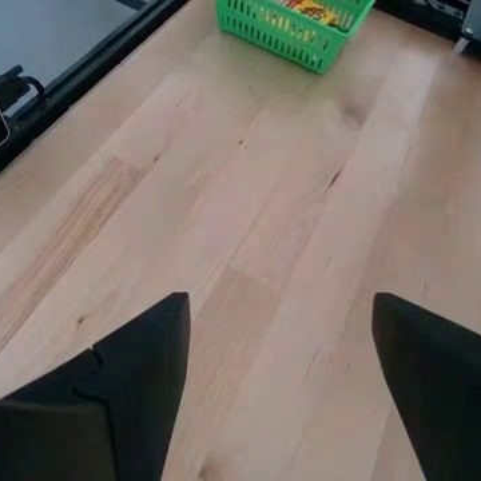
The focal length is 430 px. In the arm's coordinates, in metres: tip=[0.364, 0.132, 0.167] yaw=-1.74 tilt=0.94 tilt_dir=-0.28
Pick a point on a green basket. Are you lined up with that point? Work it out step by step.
Green basket: pixel (277, 27)
Where the gripper would land if lowered vertically: (221, 428)
Offset right in the image ≈ 0.040 m
Offset up in the image ≈ 0.363 m
Image right, in the arm's axes = (cos(yaw), sin(yaw)) = (cos(-1.74), sin(-1.74)) = (-0.168, -0.986)
Image up, in the arm's axes = (-sin(yaw), cos(yaw)) = (0.986, -0.168)
Move = offset right × image right + offset up × image up = 0.040 × (-0.168, -0.986) + 0.363 × (0.986, -0.168) = (0.351, -0.100) m
Goal = tip + move = (0.364, 0.132) + (0.351, -0.100) = (0.715, 0.032) m
Distance to move = √(0.351² + (-0.100)²) = 0.365 m
Lined up (within 0.02 m)? 0.365 ≥ 0.02, so no
